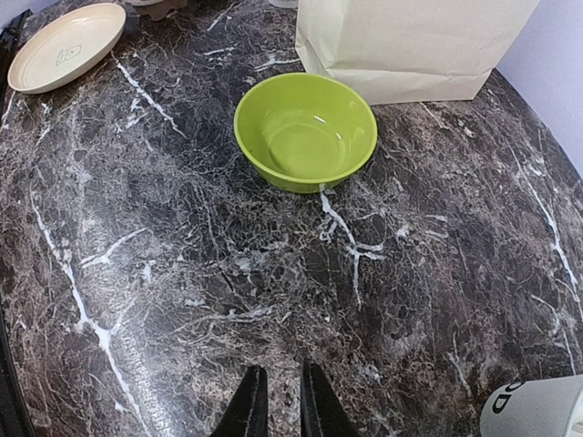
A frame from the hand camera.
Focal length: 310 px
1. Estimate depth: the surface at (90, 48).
Roughly 33.9 cm.
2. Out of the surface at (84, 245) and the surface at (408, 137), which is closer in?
The surface at (84, 245), it seems.
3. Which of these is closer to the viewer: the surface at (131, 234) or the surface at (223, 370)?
The surface at (223, 370), it seems.
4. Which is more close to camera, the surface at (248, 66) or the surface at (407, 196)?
The surface at (407, 196) is nearer the lens.
